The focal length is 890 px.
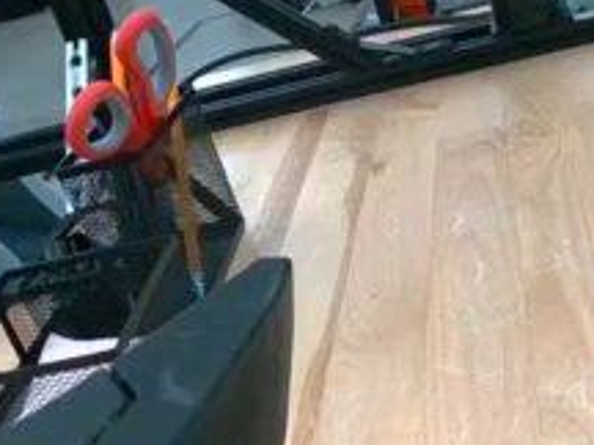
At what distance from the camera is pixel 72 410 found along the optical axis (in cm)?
7.0

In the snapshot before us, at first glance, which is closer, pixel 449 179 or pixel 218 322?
pixel 218 322

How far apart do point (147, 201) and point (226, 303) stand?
0.404 meters

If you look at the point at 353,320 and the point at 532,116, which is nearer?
the point at 353,320

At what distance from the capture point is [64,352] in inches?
18.94

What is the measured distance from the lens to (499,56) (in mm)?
699

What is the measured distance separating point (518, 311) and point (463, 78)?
13.73 inches

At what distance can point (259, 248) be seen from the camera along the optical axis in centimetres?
54.0

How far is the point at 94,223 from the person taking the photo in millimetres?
508

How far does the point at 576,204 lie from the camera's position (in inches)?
18.22

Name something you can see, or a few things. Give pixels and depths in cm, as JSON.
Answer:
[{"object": "orange pencil", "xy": [185, 193], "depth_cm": 50.4}]

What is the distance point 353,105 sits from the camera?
0.722 meters

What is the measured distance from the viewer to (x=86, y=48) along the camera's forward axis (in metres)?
0.742

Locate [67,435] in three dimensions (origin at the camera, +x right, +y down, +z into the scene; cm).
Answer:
(-1.6, 1.5, 6.6)

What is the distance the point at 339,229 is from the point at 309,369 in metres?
0.133

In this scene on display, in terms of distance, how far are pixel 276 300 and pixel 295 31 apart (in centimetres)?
64.9

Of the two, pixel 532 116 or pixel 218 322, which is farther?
pixel 532 116

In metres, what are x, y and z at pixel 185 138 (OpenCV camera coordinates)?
(-0.064, -0.050, 0.524)
